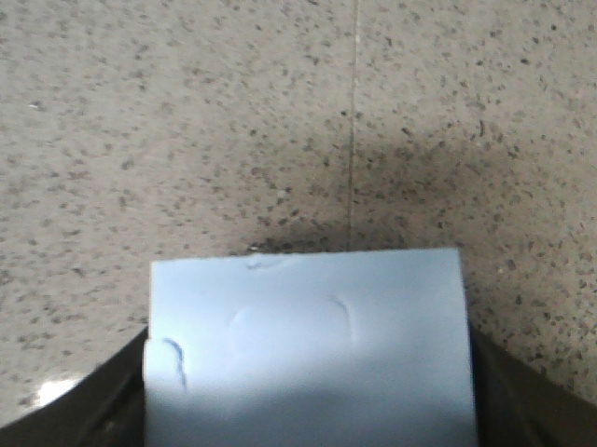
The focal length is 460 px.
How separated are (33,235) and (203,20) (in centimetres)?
9.3

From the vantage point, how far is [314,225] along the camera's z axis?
0.496 ft

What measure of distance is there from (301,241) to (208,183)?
0.120 ft

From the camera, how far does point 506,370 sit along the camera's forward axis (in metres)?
0.080

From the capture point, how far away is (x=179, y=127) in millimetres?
157

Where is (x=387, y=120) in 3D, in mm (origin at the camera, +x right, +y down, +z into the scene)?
(32, -32, 158)

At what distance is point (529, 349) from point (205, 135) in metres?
0.125

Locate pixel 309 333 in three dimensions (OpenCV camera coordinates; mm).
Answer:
(2, 22, 83)

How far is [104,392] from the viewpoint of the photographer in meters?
0.077

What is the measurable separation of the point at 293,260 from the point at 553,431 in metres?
0.047

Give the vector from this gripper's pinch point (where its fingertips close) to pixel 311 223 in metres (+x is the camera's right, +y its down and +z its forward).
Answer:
(0.002, -0.028, 0.035)

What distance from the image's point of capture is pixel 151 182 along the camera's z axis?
15.3 cm

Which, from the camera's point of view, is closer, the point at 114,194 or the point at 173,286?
the point at 173,286

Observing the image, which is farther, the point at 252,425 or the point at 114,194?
the point at 114,194

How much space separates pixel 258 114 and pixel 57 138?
68mm

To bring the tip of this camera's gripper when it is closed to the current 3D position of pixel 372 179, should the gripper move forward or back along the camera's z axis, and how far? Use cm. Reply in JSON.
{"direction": "forward", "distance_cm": 3.8}

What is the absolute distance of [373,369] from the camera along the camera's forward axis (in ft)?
0.269

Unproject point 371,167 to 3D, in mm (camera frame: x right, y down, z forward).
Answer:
(26, -15, 155)

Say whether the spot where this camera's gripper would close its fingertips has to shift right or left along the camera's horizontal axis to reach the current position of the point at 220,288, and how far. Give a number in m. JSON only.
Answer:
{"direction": "left", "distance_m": 0.017}

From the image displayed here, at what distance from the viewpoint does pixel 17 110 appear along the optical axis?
0.158 metres

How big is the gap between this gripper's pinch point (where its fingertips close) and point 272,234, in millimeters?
43

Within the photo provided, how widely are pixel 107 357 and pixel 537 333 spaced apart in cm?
13.4

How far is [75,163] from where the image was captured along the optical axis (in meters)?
0.155

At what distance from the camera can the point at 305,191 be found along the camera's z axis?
6.03 inches
